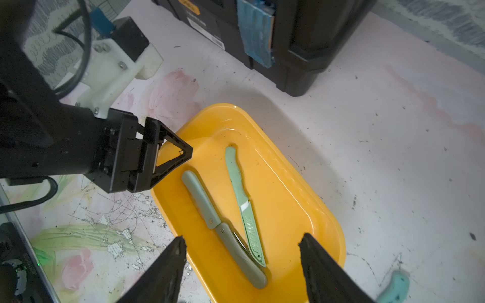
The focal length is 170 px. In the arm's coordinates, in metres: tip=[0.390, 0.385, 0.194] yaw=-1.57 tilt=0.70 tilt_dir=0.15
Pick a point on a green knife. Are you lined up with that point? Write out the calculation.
Green knife: at (253, 273)
Spot straight below the gripper: (255, 211)
Offset right in the picture ~ -0.003 m
Offset up in the picture ~ -0.077 m
Picture right, in the arm's axes = (cos(yaw), sin(yaw)) = (cos(-1.57), sin(-1.57)) = (0.001, -1.000)
Picture up, in the arm's axes = (-sin(yaw), cos(yaw)) = (1.000, 0.001)
Move = offset right * picture right + offset up * picture up = -0.003 * (0.001, -1.000) + (-0.077) * (1.000, 0.001) = (-0.077, 0.003) m
New position = tip + move = (0.390, 0.385) + (-0.077, 0.003) = (0.313, 0.388) m
Distance to move = sqrt((-0.077)**2 + 0.003**2) = 0.077 m
Lined up (within 0.02 m)? 0.077 >= 0.02, so no
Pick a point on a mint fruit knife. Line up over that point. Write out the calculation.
Mint fruit knife: at (231, 163)
Spot straight below the gripper: (255, 211)
Offset right in the picture ~ -0.036 m
Offset up in the picture ~ 0.068 m
Picture right, in the arm's axes = (cos(yaw), sin(yaw)) = (cos(-1.57), sin(-1.57)) = (0.001, -1.000)
Picture up, in the arm's axes = (-sin(yaw), cos(yaw)) = (1.000, 0.001)
Move = offset right * picture right + offset up * picture up = -0.036 * (0.001, -1.000) + 0.068 * (1.000, 0.001) = (0.068, 0.036) m
New position = tip + move = (0.390, 0.385) + (0.068, 0.036) = (0.458, 0.421) m
Distance to move = sqrt(0.068**2 + 0.036**2) = 0.077 m
Lined up before the move (within 0.02 m)? 0.077 >= 0.02, so no
